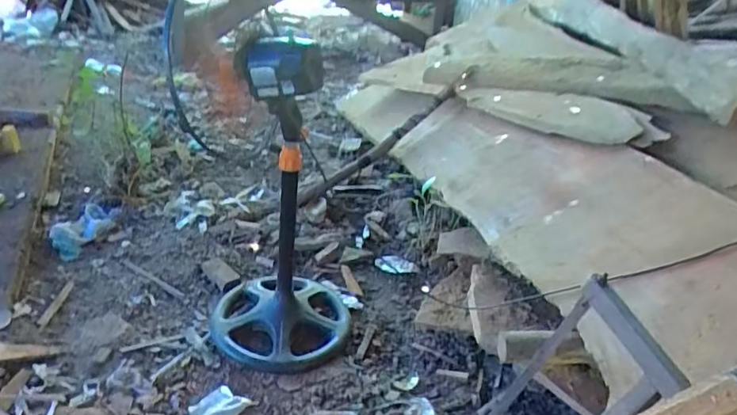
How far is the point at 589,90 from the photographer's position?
212.1 centimetres

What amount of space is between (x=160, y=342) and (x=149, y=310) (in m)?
0.171

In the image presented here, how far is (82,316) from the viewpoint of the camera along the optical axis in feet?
5.057

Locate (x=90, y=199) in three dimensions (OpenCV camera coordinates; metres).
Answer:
(-1.079, -0.029, 2.095)

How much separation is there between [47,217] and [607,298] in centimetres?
191.3

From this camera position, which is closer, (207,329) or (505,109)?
(207,329)

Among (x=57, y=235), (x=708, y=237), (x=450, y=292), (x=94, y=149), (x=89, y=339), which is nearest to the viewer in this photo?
(x=708, y=237)

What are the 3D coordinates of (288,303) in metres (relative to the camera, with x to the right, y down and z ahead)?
(-0.229, 0.274, 1.534)

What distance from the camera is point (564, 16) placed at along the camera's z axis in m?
2.621

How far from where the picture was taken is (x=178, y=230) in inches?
77.38

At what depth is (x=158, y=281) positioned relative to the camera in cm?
172.4

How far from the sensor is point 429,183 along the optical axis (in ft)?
6.498

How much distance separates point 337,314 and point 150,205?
0.958 meters

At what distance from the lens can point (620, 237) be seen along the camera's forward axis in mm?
1332

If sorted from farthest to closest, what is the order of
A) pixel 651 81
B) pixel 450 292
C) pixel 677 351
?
pixel 651 81
pixel 450 292
pixel 677 351

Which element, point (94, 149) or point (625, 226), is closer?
point (625, 226)

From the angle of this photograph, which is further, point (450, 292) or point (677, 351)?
point (450, 292)

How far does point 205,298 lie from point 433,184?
883mm

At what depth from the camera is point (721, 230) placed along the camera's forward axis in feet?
3.924

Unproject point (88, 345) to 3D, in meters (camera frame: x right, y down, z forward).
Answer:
(-0.737, 0.364, 1.418)

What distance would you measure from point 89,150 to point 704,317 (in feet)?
7.686

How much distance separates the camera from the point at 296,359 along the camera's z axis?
1.438 m

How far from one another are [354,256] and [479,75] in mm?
1112
